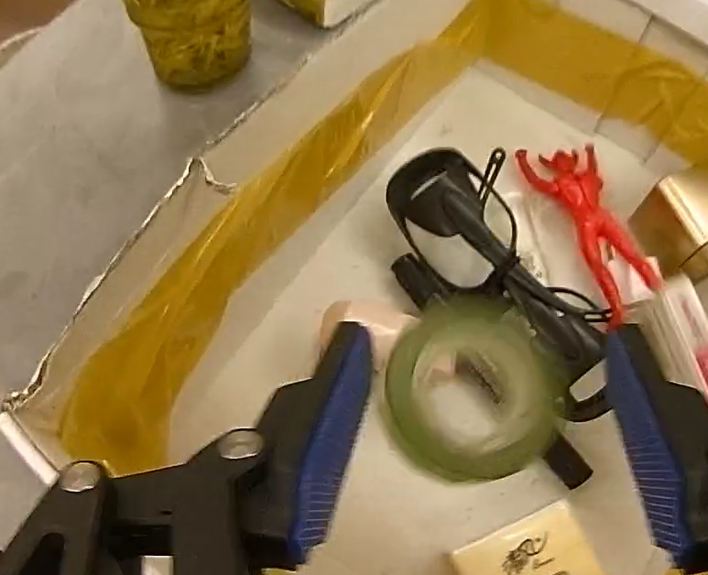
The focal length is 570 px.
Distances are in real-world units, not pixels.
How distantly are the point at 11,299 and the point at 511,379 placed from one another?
0.272 m

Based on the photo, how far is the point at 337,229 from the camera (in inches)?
11.34

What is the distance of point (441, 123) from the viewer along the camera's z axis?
1.038 ft

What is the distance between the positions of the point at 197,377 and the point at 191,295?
6.0 cm

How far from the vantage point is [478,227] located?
0.255 m

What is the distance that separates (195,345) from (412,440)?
0.128 meters

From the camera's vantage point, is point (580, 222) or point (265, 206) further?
point (580, 222)

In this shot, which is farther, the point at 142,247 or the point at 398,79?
the point at 398,79

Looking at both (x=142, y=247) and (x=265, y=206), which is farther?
(x=265, y=206)

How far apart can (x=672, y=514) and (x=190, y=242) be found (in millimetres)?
154

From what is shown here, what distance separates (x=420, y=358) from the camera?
121 millimetres

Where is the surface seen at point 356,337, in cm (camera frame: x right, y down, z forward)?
(0.0, 1.0, 11.9)

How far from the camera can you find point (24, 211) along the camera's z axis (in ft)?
0.966

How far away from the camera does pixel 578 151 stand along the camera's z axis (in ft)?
1.015

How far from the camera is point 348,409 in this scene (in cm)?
10.5

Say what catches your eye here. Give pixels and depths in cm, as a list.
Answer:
- green tape roll (473, 398): 24.2 cm
- box (665, 1): 21.4 cm

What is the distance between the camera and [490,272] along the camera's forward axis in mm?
251

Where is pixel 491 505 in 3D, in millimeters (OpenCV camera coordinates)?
(55, 98, 233)
